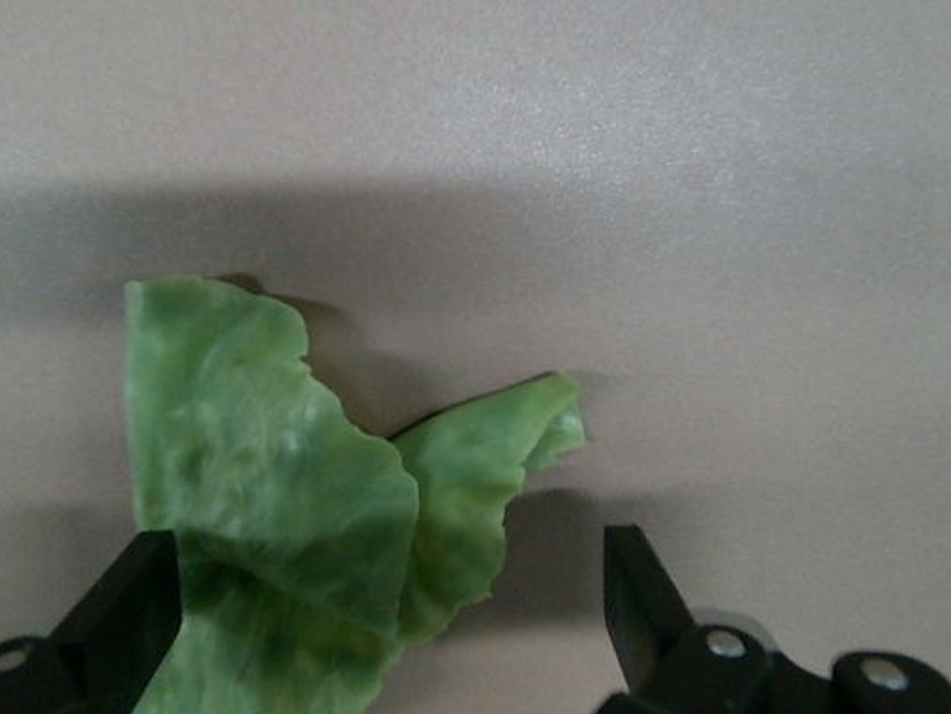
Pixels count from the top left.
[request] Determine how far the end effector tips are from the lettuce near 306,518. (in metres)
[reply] 0.027
